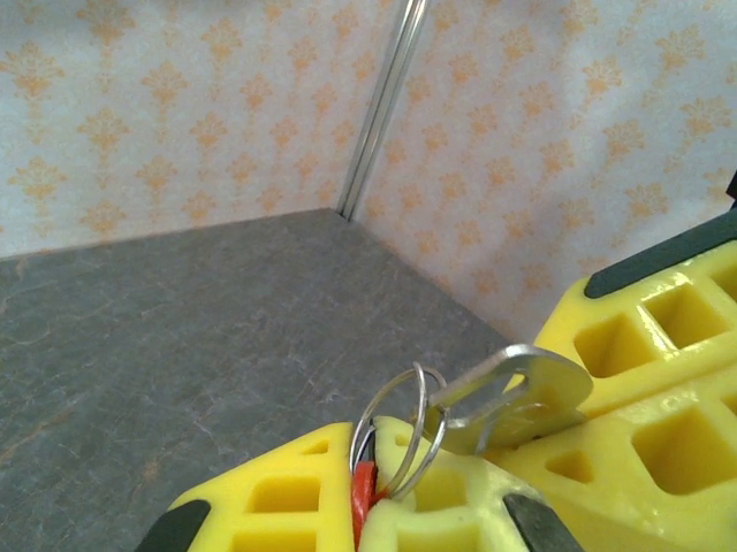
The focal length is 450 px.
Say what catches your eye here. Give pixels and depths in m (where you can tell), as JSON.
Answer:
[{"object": "flat silver key", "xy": [539, 377], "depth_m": 0.062}, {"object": "thin double-loop keyring", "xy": [412, 426]}]

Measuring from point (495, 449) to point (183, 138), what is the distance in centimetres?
66.2

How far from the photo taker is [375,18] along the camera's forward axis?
29.70 inches

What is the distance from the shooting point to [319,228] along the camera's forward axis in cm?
86.5

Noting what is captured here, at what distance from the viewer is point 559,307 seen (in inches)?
3.39

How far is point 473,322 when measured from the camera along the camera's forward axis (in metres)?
0.766

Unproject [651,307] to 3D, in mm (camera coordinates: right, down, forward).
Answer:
(51, 5, 79)

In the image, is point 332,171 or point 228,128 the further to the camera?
point 332,171

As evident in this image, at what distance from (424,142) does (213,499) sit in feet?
2.760

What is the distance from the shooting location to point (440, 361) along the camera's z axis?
64.9 centimetres

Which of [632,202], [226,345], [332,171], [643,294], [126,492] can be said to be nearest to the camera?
[643,294]

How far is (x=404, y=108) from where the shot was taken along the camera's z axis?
85.2 cm

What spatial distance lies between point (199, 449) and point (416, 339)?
0.348 meters

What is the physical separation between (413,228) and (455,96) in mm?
255

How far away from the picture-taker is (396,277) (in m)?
0.805

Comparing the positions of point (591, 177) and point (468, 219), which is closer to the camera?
point (591, 177)

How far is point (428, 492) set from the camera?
0.072m

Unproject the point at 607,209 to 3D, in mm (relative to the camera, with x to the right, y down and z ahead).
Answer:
(365, -101, 672)
